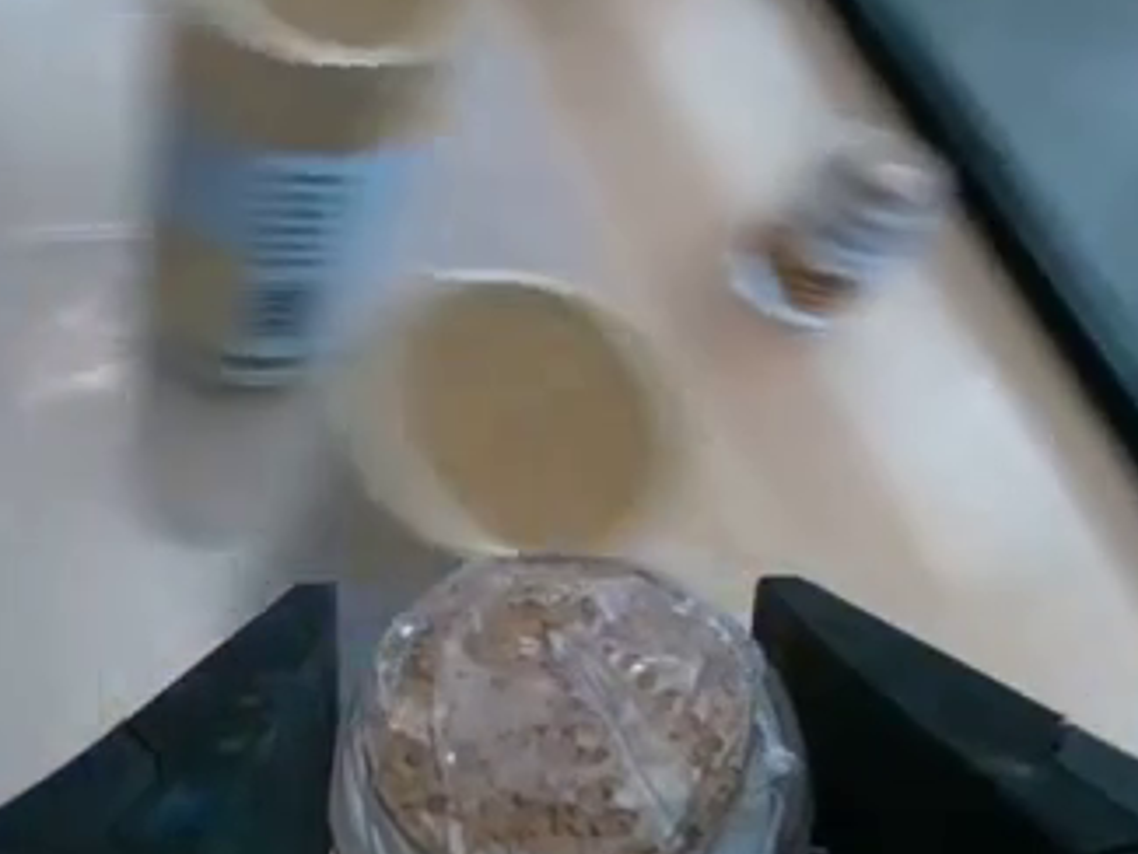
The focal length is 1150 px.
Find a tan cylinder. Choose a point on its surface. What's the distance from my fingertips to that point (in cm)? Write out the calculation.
Where the fingertips would meet: at (541, 657), depth ~ 10.9 cm
Tan cylinder: at (313, 22), depth ~ 21.7 cm
Forward = object depth - fingertip depth = 21.7 - 10.9 = 10.8 cm
Right of the fingertips ~ -3.3 cm
Down from the fingertips ~ -10.2 cm
Total distance = sqrt(forward**2 + right**2 + down**2) = sqrt(10.8**2 + (-3.3)**2 + (-10.2)**2) = 15.2 cm
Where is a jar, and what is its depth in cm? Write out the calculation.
Pixel: (569, 771)
Edges: (334, 822), (807, 822)
Size in the image = 807 - 334 = 473 px
True size ~ 3.6 cm
Depth = focal length * true size / size in the image = 1150 * 3.6 / 473 = 8.8 cm
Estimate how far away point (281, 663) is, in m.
0.087
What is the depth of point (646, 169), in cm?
39.6
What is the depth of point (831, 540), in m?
0.336
